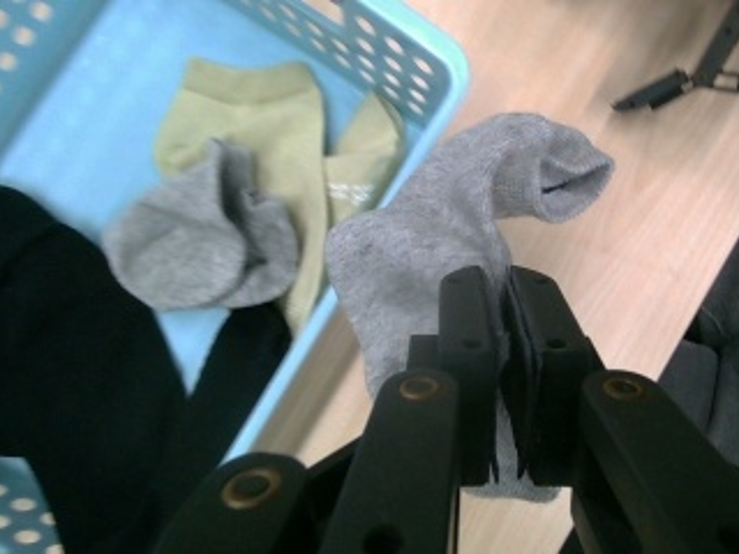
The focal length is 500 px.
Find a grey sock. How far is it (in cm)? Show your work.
Location: (199, 248)
Edges: (159, 186), (254, 303)
Apparent size = sqrt((254 - 159)^2 + (303 - 186)^2) = 151 px
Real size: about 6.9 cm
Depth = focal length * real size / apparent size = 500 * 6.9 / 151 = 22.8 cm
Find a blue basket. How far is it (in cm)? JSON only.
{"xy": [70, 65], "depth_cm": 26.4}
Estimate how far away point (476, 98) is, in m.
0.292
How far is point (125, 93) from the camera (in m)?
0.267
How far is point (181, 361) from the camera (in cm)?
26.8
